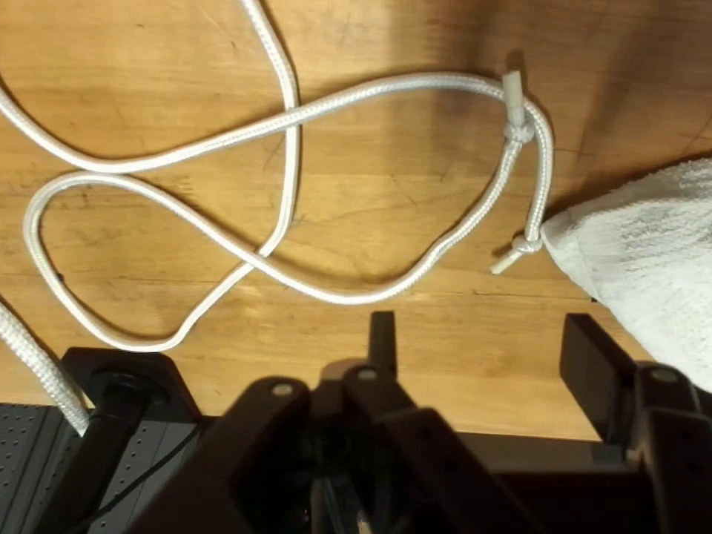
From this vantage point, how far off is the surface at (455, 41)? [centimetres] About 19.9 centimetres.
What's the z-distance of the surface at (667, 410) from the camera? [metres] About 0.101 metres.
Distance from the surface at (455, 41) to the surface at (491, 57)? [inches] About 0.6 inches.
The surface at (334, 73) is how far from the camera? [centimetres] About 21.4 centimetres.
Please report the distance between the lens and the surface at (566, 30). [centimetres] About 19.1 centimetres.
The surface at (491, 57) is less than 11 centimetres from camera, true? No.
